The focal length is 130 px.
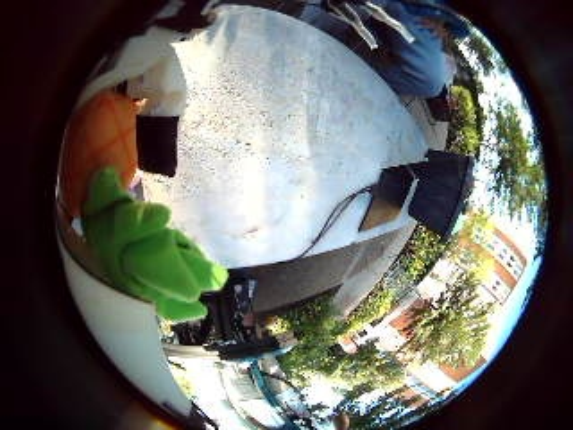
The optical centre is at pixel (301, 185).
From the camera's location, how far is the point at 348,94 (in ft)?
0.78

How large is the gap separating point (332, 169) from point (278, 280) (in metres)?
1.29

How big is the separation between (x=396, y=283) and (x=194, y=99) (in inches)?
212.29

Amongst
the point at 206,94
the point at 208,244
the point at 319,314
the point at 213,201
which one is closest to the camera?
the point at 206,94

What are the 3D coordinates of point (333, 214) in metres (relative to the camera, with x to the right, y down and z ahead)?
(0.099, 0.044, 0.368)

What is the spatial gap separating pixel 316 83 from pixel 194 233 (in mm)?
373

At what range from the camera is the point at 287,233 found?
1.065ft

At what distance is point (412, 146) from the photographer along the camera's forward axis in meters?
0.45

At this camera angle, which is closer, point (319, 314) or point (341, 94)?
point (341, 94)

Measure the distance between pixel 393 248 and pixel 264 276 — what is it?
293.3 centimetres

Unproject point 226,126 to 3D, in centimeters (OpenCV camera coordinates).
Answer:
(-11.0, -11.1, 17.6)

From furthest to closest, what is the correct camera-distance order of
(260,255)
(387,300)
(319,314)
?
1. (387,300)
2. (319,314)
3. (260,255)

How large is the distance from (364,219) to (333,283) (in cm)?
190.3

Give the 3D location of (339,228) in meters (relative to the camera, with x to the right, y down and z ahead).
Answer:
(0.131, 0.096, 0.416)

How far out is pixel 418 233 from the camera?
9.432 feet

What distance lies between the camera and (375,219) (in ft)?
1.57

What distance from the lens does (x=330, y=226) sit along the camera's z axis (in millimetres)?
365

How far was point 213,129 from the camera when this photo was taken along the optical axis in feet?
0.55

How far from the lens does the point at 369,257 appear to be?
2.02 m

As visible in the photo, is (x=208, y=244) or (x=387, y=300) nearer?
(x=208, y=244)

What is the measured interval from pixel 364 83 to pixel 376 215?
17.50 inches

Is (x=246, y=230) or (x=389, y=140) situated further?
(x=389, y=140)

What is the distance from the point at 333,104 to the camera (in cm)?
23.7
